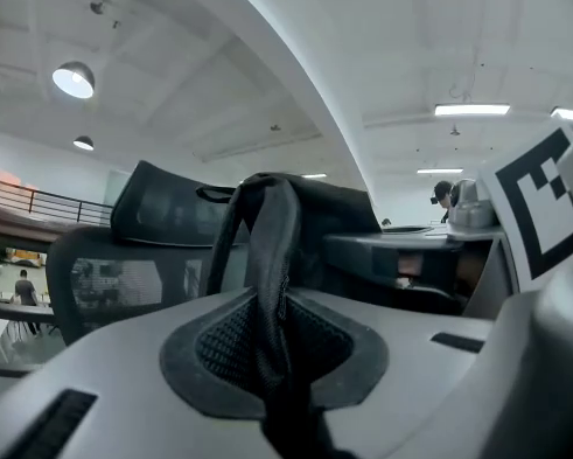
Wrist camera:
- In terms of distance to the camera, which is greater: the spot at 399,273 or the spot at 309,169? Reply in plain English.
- Between the spot at 399,273 and the spot at 309,169, the object deeper in the scene is the spot at 309,169.
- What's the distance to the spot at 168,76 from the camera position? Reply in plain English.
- The depth of the spot at 168,76 is 1.99 m.
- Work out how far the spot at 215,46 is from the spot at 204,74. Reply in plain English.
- A string stretched from the spot at 215,46 to the spot at 204,74 would measure 0.64 m.
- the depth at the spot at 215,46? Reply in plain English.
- The spot at 215,46 appears at a camera distance of 1.60 m.
